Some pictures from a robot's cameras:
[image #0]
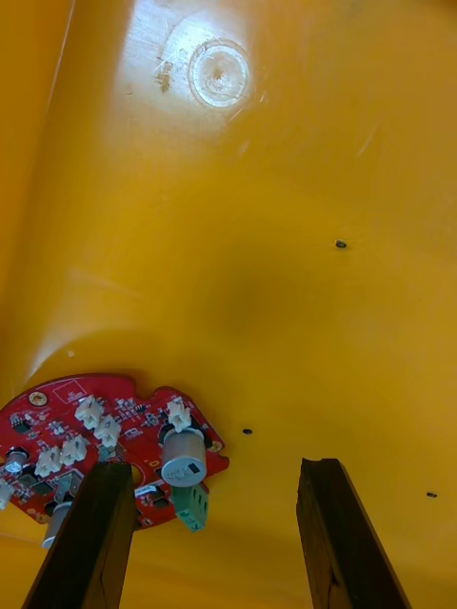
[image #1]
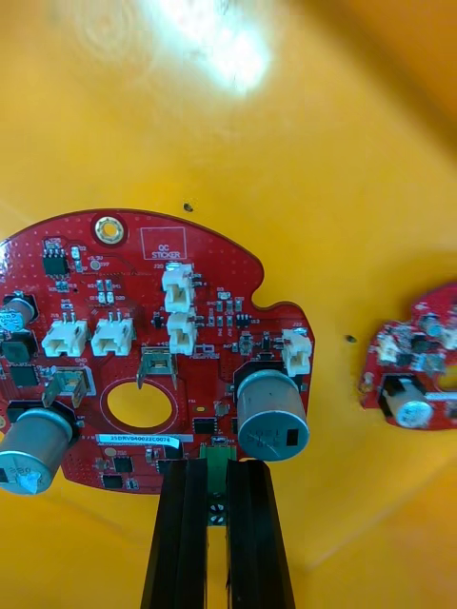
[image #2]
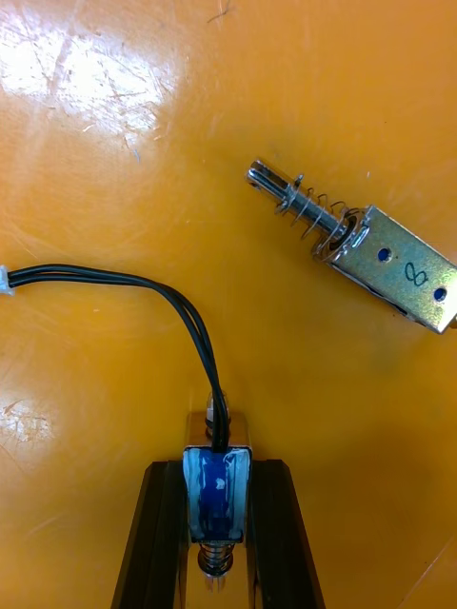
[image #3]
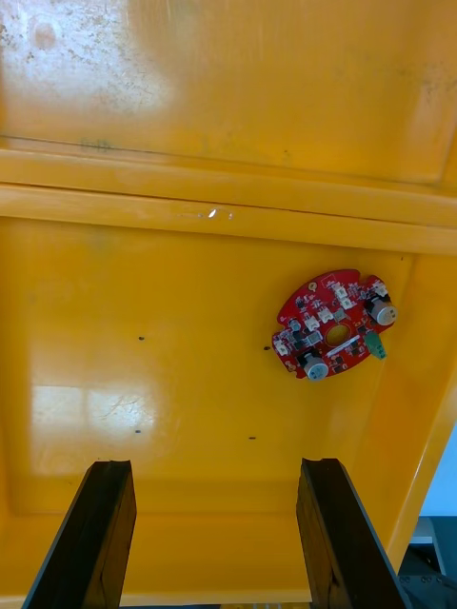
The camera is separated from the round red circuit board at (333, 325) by 27.5 cm.
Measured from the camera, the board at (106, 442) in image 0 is 13.3 cm away.
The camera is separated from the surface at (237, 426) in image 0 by 15.6 cm.
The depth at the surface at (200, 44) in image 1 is 13.1 cm.
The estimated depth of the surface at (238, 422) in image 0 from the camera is 15.6 cm.
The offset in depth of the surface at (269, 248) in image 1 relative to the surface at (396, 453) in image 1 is -4.1 cm.
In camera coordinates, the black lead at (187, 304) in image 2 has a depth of 8.8 cm.
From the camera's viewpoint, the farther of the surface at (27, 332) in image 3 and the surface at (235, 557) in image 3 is the surface at (235, 557) in image 3.
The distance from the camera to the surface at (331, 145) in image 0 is 12.3 cm.
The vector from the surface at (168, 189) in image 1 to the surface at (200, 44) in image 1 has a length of 5.2 cm.
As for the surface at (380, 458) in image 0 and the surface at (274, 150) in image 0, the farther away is the surface at (380, 458) in image 0.
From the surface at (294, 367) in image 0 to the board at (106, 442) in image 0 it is 7.6 cm.
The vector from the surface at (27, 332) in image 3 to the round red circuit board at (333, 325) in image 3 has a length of 22.2 cm.
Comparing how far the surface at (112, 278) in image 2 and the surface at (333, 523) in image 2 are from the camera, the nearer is the surface at (112, 278) in image 2.
